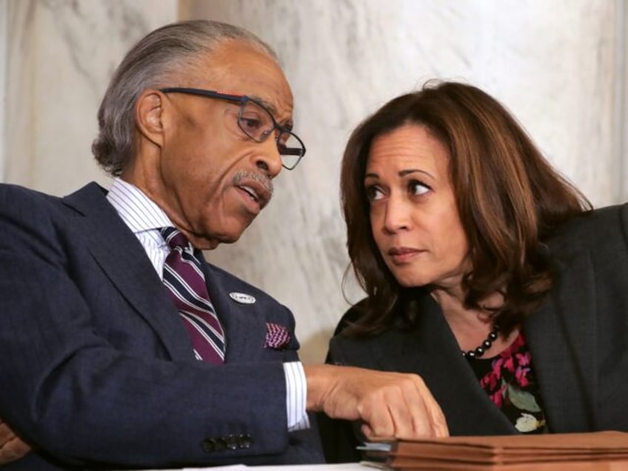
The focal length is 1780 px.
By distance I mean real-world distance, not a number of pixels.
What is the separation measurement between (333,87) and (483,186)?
0.84 meters

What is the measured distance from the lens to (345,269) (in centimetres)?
602

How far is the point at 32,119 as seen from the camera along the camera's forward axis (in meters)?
6.99

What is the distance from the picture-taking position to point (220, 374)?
325 cm

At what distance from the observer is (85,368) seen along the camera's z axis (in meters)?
3.27

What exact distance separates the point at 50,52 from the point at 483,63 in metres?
1.99

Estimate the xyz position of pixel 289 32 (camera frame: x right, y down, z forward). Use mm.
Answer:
(-83, -679, 5975)

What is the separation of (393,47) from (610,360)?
147 cm

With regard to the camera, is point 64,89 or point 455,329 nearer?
point 455,329

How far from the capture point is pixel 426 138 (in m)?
5.38

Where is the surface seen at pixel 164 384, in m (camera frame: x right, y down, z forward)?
(-0.27, 0.27, 3.23)

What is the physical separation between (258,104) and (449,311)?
4.10ft

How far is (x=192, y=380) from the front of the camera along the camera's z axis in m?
3.23

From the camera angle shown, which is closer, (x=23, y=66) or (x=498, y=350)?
(x=498, y=350)

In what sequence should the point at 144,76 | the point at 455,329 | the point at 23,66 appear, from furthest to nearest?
the point at 23,66 → the point at 455,329 → the point at 144,76

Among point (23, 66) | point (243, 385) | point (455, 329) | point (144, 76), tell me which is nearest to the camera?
point (243, 385)

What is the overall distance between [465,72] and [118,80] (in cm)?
158

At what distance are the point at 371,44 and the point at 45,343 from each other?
8.99 feet

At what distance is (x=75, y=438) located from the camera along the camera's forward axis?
322 centimetres

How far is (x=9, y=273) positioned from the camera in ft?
11.4

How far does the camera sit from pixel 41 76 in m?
7.02

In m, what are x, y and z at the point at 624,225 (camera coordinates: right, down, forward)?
(0.90, -0.03, 5.17)
